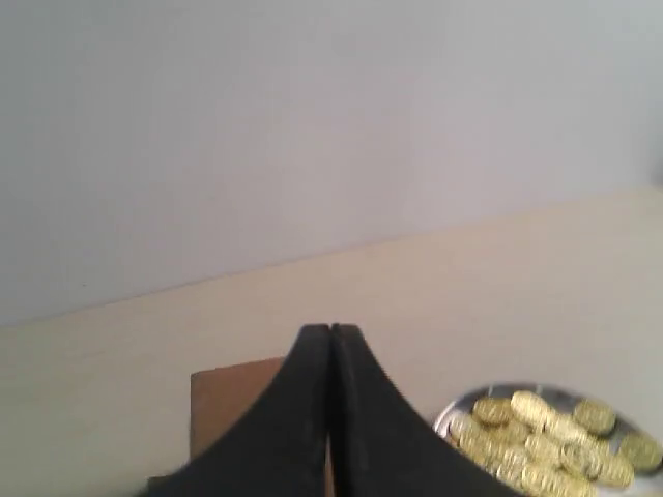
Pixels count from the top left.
Input: checking depth order, pixel 391,191 or pixel 171,201 nearer the camera?
Output: Pixel 171,201
Input: Report the depth value at pixel 310,52. Use centimeters.
Output: 62.8 cm
Input: What is the depth value of pixel 82,310? Use centimeters.
Output: 64.6 cm
Input: How far is pixel 310,52 from pixel 171,201? Use centimeters.
Output: 25.4 cm
Input: Estimate the distance that separates pixel 391,191 and pixel 99,246. Use centimeters.
Output: 41.0 cm
Input: Guess how far pixel 436,75 is from the lens. Use centimeters.
Output: 71.3 cm
Input: Please tell me the depth of pixel 430,42 as seen from the camera. Use centimeters.
Output: 68.7 cm
